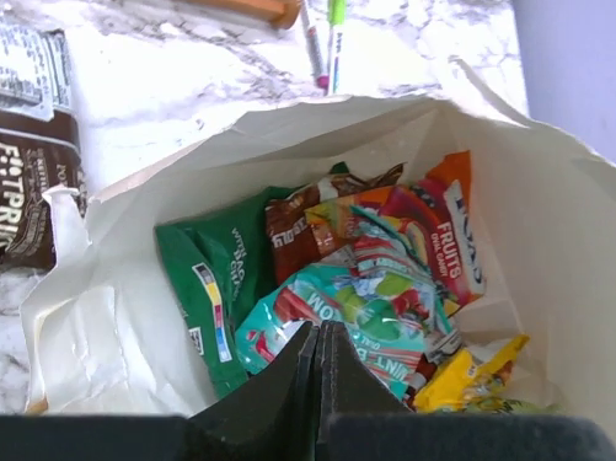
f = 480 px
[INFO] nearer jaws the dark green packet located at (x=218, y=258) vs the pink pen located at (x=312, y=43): The dark green packet
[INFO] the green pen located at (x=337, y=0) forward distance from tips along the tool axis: 16.9 in
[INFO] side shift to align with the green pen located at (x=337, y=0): 0.2 in right
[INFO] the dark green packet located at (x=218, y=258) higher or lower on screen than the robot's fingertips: Higher
